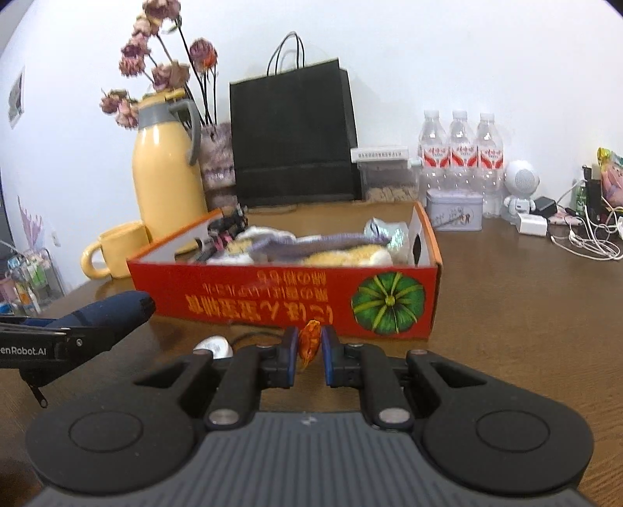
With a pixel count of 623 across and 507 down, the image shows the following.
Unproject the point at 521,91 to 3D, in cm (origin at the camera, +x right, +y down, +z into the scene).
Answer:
(47.9, -38.3, 44.3)

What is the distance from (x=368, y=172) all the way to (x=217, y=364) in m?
0.49

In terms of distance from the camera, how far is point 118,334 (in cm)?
18.6

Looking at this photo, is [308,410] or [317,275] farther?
[317,275]

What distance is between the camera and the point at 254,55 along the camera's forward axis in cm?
58.4

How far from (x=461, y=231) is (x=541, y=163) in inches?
12.43

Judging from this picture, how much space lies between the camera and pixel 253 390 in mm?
67

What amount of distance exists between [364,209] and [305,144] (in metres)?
0.21

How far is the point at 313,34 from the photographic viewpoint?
530mm

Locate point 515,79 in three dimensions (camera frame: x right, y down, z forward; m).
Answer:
(0.463, -0.410, 0.436)

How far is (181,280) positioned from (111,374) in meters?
0.12

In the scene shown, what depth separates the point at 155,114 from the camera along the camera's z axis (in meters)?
0.45

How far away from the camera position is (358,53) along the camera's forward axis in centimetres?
52.6

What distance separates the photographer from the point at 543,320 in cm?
22.2

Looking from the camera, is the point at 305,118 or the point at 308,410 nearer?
the point at 308,410

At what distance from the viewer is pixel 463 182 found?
529mm

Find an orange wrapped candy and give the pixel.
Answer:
(310, 341)

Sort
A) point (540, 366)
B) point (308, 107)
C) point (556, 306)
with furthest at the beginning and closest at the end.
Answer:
1. point (308, 107)
2. point (556, 306)
3. point (540, 366)
